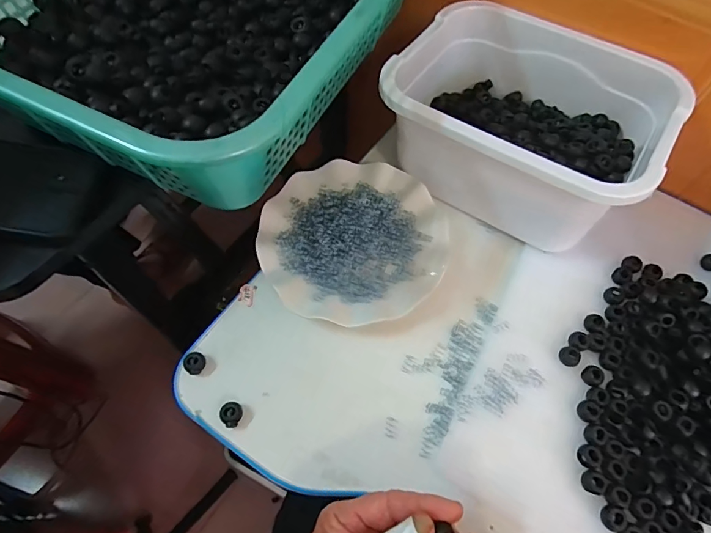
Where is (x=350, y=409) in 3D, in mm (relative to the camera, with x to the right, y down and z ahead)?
(-4, 122, 363)

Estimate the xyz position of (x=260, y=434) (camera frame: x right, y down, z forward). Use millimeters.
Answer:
(-78, 139, 355)

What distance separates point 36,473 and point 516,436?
0.977 meters

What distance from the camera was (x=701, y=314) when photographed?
1.248ft

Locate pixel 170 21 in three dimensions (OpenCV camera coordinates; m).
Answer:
(-0.158, -0.210, 0.377)

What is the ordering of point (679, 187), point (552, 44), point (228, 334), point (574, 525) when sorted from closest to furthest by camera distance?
point (574, 525) → point (228, 334) → point (552, 44) → point (679, 187)

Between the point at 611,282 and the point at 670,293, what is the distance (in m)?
0.049

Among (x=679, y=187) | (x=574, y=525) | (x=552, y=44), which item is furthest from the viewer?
(x=679, y=187)

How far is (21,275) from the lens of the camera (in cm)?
30.4

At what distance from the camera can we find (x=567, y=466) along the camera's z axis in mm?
336

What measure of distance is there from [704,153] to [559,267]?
0.678ft

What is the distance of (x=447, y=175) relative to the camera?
429 mm

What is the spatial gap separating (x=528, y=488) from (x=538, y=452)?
0.029m

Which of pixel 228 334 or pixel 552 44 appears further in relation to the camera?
pixel 552 44

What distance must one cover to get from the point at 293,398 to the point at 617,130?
1.374 feet

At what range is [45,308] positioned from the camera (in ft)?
3.469

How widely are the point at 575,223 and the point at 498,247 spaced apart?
76 millimetres

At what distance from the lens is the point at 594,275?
16.54 inches

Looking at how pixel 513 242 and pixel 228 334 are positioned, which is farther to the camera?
pixel 513 242

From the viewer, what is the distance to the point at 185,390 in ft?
1.213

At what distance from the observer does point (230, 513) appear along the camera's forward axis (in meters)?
0.915

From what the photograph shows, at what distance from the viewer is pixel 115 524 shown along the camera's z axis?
89.1 cm

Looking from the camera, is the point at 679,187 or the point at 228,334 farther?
the point at 679,187
